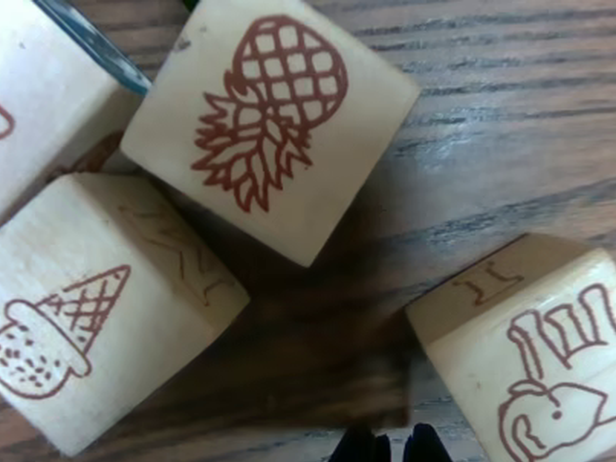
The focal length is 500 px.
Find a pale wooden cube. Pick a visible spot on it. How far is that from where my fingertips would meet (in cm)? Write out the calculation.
Where the fingertips would meet: pixel (374, 452), depth ≈ 9.5 cm
Pale wooden cube: pixel (94, 296), depth ≈ 6.8 cm
Forward = object depth - fingertip depth = 6.8 - 9.5 = -2.7 cm
Right of the fingertips ≈ -3.9 cm
Down from the fingertips ≈ -3.1 cm
Distance = √(forward² + right² + down²) = √((-2.7)² + (-3.9)² + (-3.1)²) = 5.7 cm
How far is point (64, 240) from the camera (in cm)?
6.7
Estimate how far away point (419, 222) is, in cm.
9.9
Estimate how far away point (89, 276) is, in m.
0.068
